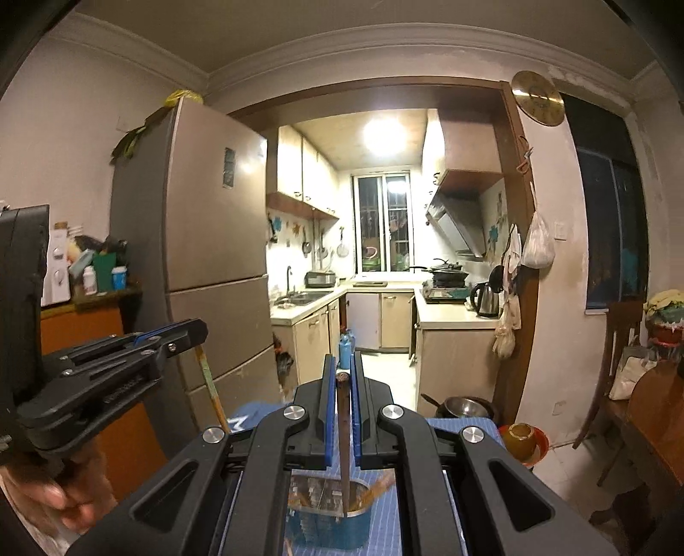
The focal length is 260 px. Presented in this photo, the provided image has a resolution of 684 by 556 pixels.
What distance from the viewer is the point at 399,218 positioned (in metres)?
3.386

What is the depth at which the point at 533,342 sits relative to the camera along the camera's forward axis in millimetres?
1039

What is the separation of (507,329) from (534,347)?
18.2cm

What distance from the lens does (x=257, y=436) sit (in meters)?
0.066

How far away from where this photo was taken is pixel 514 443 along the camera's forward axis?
920 millimetres

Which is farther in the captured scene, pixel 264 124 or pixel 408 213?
pixel 408 213

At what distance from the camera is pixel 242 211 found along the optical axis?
102.7cm

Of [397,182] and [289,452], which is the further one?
[397,182]

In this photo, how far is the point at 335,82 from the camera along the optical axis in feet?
3.649

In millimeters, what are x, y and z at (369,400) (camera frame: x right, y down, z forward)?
(10, 39, 90)

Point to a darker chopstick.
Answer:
(344,441)

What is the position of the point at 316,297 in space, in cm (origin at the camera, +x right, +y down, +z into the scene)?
(-22.8, 6.0, 247.3)

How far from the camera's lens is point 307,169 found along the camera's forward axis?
227.0cm

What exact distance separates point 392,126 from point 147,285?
2254 millimetres

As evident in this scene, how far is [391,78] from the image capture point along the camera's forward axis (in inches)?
40.60

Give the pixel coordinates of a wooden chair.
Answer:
(620, 342)

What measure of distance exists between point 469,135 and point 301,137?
4.949 feet

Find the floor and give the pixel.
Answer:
(563, 467)

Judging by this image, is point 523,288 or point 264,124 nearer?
point 523,288

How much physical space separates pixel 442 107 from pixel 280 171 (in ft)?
4.022
